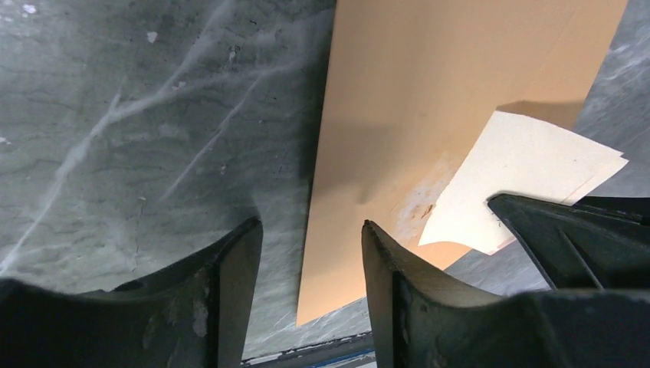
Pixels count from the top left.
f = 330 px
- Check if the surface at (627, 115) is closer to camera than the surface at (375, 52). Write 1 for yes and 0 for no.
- 0
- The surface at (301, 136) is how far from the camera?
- 12.4 cm
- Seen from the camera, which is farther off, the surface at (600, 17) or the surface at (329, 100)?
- the surface at (600, 17)
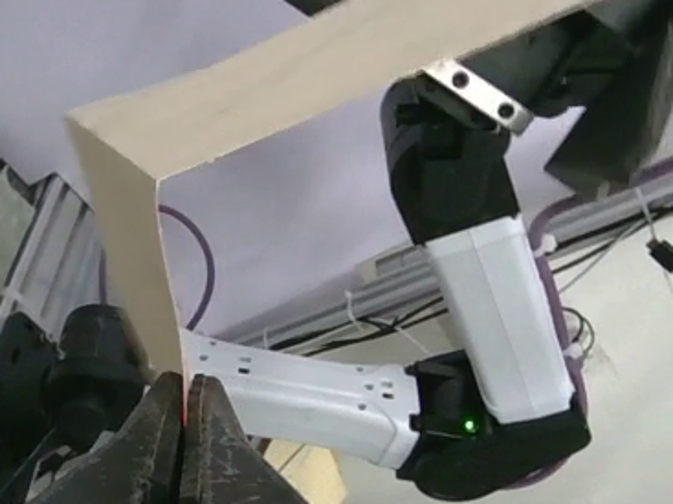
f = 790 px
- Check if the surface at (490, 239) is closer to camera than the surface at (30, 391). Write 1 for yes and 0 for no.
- 1
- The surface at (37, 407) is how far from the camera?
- 55.6 cm
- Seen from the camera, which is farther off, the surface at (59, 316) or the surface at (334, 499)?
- the surface at (334, 499)
